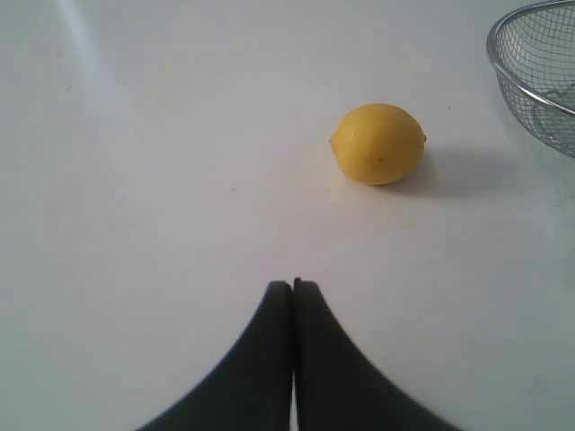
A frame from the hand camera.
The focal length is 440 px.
**How broad is the lemon?**
5.9 cm

**Could you estimate how far the lemon is from the camera?**
28.1 cm

